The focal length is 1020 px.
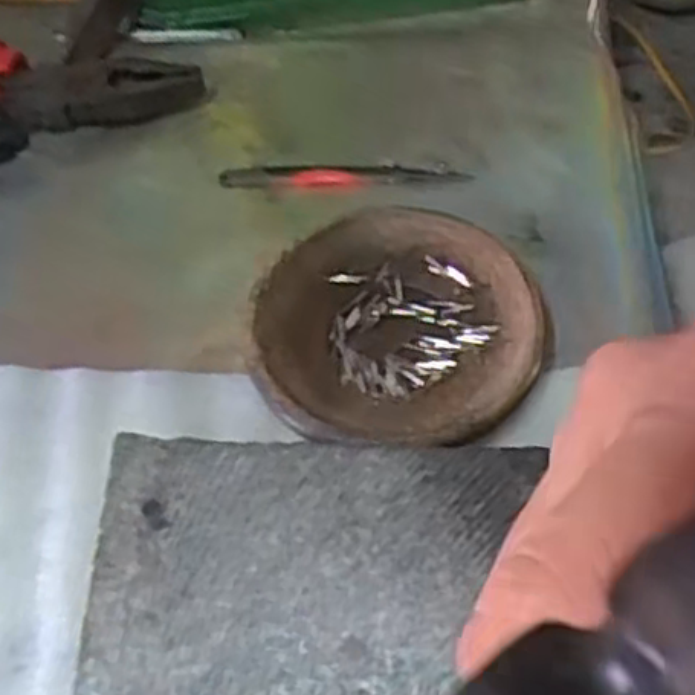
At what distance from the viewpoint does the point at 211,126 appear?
0.47 metres

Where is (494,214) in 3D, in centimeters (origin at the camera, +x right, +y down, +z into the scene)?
(6.3, -5.6, 43.7)

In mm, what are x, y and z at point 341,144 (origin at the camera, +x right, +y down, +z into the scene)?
(-2, -89, 462)

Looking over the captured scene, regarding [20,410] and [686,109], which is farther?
[686,109]

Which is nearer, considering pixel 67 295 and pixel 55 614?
pixel 55 614

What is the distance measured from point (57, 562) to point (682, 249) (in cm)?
91.7

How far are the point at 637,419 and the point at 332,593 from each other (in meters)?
0.16

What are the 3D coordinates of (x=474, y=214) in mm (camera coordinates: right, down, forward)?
(54, -56, 436)

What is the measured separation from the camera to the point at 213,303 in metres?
0.42

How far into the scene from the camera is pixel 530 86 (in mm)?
473

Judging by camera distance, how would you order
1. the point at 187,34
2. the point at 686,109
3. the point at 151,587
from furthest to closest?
the point at 686,109 → the point at 187,34 → the point at 151,587

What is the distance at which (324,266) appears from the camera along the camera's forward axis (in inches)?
16.27

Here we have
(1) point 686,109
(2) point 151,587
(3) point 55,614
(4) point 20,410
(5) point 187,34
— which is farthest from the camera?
(1) point 686,109

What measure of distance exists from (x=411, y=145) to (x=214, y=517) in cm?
21.9

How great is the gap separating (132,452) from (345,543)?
0.238 ft

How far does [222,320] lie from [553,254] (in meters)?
0.14

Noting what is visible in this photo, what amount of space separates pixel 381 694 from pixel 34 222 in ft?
0.93

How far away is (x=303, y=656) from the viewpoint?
0.885 ft

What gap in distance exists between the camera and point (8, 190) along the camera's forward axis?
474 millimetres

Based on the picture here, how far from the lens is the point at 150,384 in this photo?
1.312ft

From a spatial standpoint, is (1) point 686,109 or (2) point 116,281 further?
(1) point 686,109

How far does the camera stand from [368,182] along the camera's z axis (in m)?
0.45

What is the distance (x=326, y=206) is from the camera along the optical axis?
0.45m
